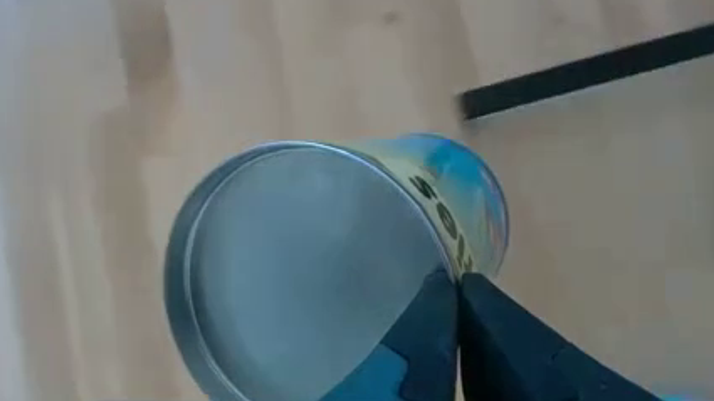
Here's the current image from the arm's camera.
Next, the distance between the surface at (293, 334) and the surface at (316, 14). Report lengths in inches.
14.1 inches
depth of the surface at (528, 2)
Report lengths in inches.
15.5 inches
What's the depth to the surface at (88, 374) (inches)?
18.2 inches
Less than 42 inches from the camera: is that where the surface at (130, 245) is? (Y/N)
Y
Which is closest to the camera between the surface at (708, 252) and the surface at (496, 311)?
The surface at (496, 311)
